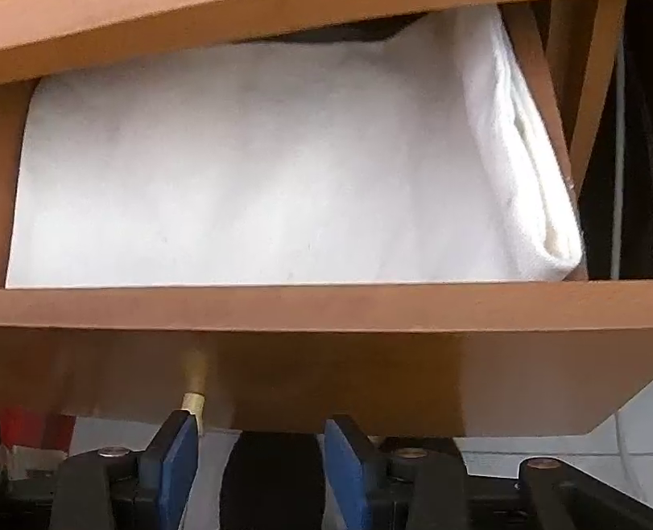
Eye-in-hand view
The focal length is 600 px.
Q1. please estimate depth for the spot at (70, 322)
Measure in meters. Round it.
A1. It's 0.17 m away.

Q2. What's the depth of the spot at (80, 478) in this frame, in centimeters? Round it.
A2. Estimated at 8 cm.

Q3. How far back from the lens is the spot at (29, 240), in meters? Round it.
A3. Close to 0.32 m.

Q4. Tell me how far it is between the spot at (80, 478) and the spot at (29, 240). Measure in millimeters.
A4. It comes to 285 mm.

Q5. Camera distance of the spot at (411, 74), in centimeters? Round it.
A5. 33 cm or so.

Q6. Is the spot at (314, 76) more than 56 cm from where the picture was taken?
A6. Nope

